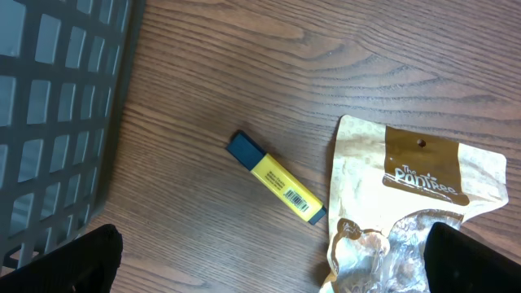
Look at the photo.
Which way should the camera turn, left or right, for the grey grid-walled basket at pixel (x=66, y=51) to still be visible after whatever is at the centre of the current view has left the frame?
left
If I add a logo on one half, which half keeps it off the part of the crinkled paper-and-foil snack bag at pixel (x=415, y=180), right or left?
left
